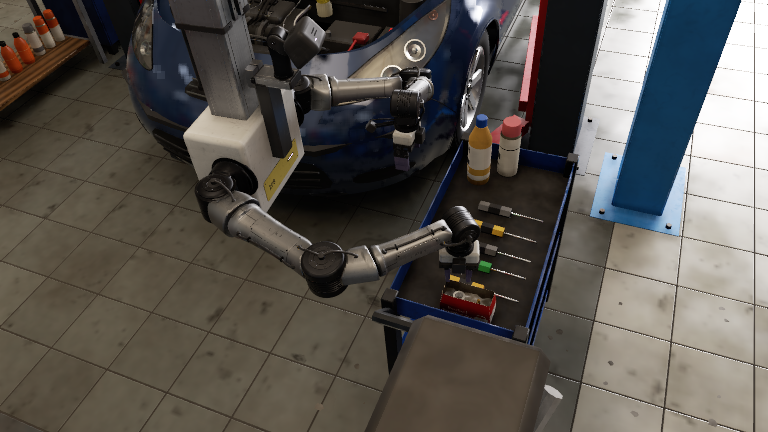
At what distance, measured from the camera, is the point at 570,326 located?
255.4 cm

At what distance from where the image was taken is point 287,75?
1.516m

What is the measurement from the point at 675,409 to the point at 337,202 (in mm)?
1750

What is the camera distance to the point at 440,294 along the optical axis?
1720mm

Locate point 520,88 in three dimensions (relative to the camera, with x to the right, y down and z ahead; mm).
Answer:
(822, -768, 3740)

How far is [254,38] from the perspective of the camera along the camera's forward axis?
9.597 ft

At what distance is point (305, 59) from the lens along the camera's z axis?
144.1cm

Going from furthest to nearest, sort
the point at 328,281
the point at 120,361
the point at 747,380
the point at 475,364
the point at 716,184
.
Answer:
the point at 716,184 > the point at 120,361 > the point at 747,380 > the point at 328,281 > the point at 475,364

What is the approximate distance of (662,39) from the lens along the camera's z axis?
2365 mm

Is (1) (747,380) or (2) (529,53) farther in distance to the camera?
(2) (529,53)

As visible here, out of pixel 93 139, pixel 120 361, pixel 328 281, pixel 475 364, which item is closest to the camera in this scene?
pixel 475 364

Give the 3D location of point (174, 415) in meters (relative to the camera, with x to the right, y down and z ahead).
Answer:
(-0.804, 0.766, 2.384)

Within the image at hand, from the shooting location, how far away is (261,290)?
2.783m

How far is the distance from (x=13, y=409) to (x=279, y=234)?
172.4 cm

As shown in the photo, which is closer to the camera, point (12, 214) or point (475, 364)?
point (475, 364)

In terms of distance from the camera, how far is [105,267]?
293.5cm

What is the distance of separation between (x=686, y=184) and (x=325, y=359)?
1.975 metres

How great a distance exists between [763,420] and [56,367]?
107.82 inches

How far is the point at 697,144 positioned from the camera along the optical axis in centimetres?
329.0

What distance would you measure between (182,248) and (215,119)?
1519 mm

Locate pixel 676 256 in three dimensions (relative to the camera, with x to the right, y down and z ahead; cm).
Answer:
(130.7, 18.1, 277.5)

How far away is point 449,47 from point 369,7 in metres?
0.436

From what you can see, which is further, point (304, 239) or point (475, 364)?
point (304, 239)
